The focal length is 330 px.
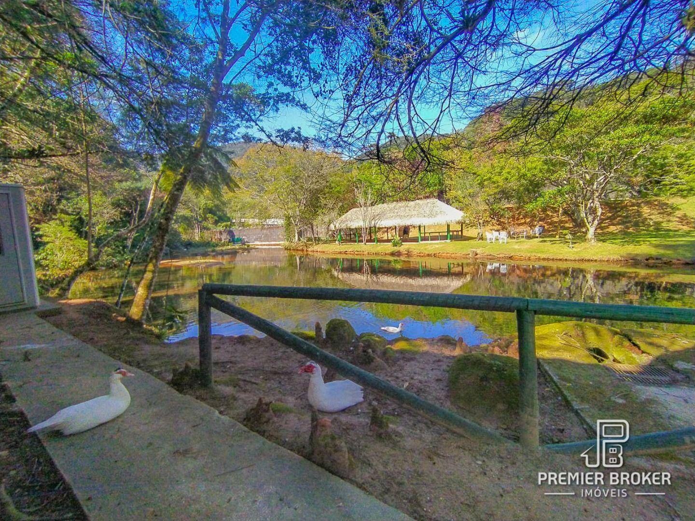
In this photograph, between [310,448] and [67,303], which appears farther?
[67,303]

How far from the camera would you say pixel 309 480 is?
149cm

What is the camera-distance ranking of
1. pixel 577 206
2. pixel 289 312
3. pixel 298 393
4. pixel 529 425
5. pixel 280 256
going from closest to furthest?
pixel 529 425 < pixel 298 393 < pixel 289 312 < pixel 577 206 < pixel 280 256

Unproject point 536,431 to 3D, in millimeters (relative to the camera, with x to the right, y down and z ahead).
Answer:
(1005, 908, 1729)

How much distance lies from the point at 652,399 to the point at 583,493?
1.91 m

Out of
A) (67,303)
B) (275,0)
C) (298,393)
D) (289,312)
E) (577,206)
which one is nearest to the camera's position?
(298,393)

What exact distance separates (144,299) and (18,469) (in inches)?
227

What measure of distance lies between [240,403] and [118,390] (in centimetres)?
79

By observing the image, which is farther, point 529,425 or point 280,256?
point 280,256

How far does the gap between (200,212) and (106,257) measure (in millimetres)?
24320

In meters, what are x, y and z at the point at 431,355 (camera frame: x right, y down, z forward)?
(1.13, 1.28, 4.37)

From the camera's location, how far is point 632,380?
10.6 ft

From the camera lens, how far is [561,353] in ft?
13.0

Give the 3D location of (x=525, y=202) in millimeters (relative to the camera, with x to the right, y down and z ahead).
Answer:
(13981, -4534, 25609)

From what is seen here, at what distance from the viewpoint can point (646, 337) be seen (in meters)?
4.70

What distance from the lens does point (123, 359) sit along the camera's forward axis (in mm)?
3695

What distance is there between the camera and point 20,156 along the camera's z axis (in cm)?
490

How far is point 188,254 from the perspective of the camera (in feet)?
93.7

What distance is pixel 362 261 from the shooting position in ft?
79.5

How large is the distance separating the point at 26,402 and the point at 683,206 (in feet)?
118

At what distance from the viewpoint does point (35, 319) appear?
191 inches

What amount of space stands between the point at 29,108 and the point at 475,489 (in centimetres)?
652

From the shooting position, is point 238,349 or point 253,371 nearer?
point 253,371
